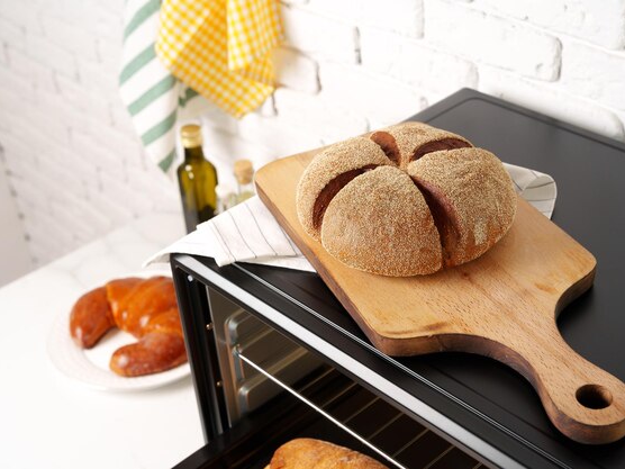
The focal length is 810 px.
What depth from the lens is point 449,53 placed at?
1.20 metres

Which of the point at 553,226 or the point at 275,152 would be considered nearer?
the point at 553,226

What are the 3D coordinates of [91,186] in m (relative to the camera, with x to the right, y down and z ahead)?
(-0.62, -0.14, 2.26)

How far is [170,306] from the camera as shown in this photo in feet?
4.72

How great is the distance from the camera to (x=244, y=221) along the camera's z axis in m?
0.91

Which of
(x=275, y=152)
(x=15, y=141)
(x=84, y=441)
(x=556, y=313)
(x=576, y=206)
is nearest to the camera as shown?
(x=556, y=313)

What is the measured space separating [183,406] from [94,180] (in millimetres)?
1055

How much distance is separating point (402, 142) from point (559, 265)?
0.64 ft

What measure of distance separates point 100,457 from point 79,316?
291 millimetres

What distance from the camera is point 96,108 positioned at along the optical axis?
6.71ft

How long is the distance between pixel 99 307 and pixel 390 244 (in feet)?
2.89

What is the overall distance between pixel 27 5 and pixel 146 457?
127 cm

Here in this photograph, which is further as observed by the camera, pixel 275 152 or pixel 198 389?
pixel 275 152

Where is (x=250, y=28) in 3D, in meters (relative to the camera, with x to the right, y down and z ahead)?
(-0.10, -0.34, 1.34)

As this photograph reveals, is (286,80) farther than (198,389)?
Yes

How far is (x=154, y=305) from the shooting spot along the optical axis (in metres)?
1.43

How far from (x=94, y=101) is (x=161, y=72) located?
1.99 ft

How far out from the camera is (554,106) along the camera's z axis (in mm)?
1116

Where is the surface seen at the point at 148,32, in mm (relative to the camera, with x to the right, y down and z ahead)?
(-299, -370, 1478)

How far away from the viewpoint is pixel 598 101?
3.48 feet

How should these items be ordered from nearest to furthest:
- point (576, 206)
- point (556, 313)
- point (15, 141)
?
point (556, 313) < point (576, 206) < point (15, 141)

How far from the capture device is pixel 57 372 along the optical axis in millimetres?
1449

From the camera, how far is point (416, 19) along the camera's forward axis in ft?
3.98
